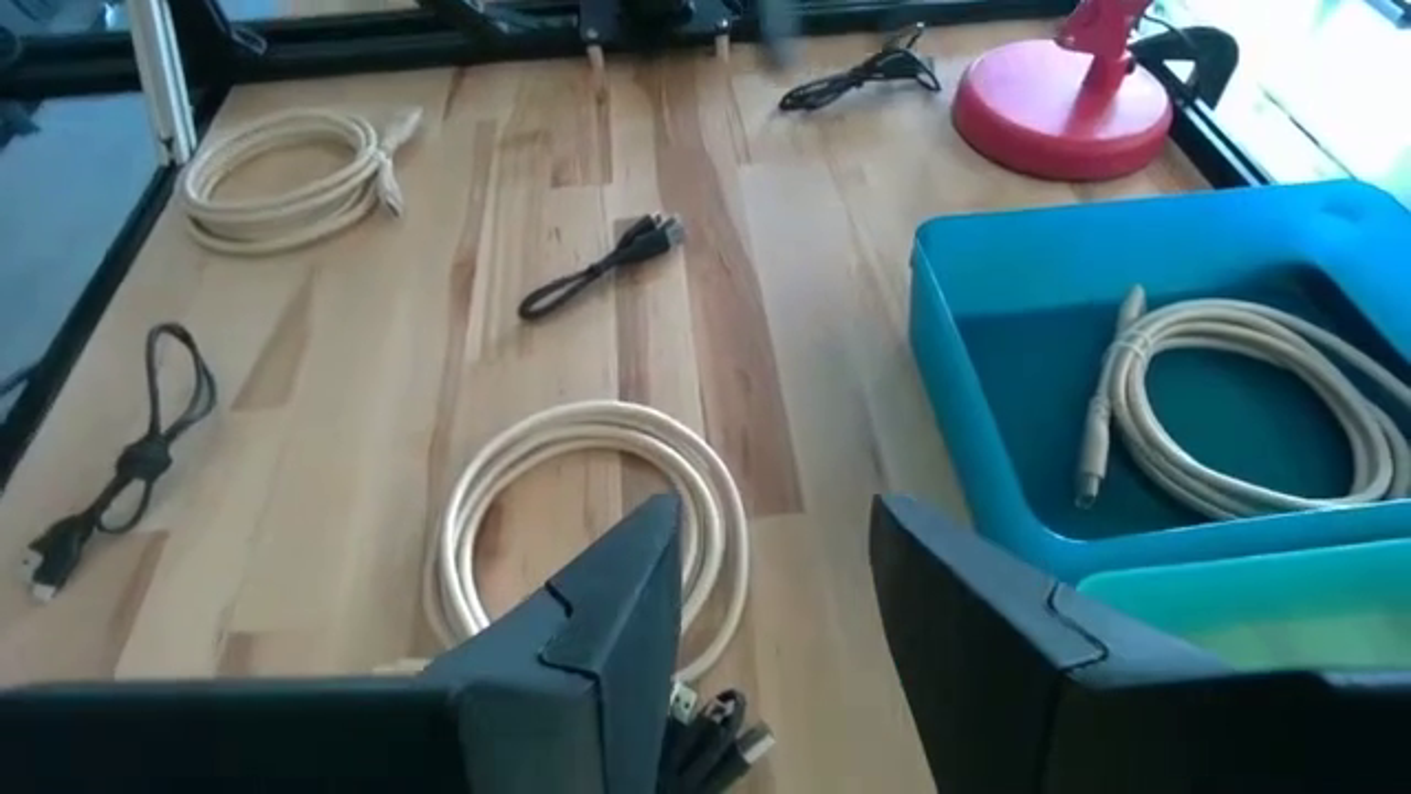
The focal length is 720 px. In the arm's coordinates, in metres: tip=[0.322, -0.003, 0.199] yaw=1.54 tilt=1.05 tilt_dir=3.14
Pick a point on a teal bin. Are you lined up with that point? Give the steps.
Teal bin: pixel (1295, 607)
Going straight down, the gripper lands: below the picture
Gap right in the picture ≈ 0.221 m
Gap up in the picture ≈ 0.066 m
Picture right, in the arm's axes = (cos(yaw), sin(yaw)) = (cos(1.54), sin(1.54)) = (0.031, 1.000)
Picture up, in the arm's axes = (-sin(yaw), cos(yaw)) = (-1.000, 0.031)
Move = gap right × picture right + gap up × picture up = 0.221 × (0.031, 1.000) + 0.066 × (-1.000, 0.031) = (-0.059, 0.223) m
New position = tip + move = (0.322, -0.003) + (-0.059, 0.223) = (0.263, 0.220) m
Length of the move = √((-0.059)² + 0.223²) = 0.231 m
Lined up (within 0.02 m)? 0.231 ≥ 0.02, so no
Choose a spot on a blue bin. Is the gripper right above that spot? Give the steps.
Blue bin: pixel (1026, 274)
Going straight down, the gripper lands: below the picture
Gap right in the picture ≈ 0.154 m
Gap up in the picture ≈ 0.254 m
Picture right, in the arm's axes = (cos(yaw), sin(yaw)) = (cos(1.54), sin(1.54)) = (0.031, 1.000)
Picture up, in the arm's axes = (-sin(yaw), cos(yaw)) = (-1.000, 0.031)
Move = gap right × picture right + gap up × picture up = 0.154 × (0.031, 1.000) + 0.254 × (-1.000, 0.031) = (-0.249, 0.162) m
New position = tip + move = (0.322, -0.003) + (-0.249, 0.162) = (0.073, 0.159) m
Length of the move = √((-0.249)² + 0.162²) = 0.297 m
Lined up (within 0.02 m)? 0.297 ≥ 0.02, so no
